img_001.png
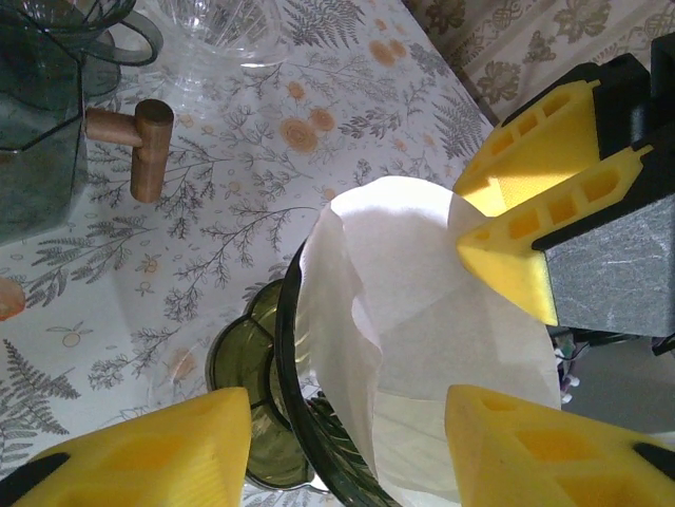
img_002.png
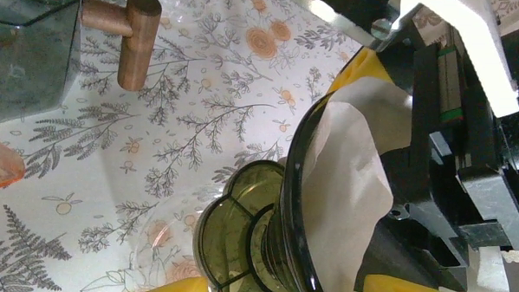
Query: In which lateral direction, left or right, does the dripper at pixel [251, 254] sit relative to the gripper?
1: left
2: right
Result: 1: left
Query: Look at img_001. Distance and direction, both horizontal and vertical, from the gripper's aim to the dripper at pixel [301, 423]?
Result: left 1.2 centimetres, then down 1.2 centimetres
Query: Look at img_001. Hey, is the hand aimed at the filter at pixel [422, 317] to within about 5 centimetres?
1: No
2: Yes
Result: 2: Yes
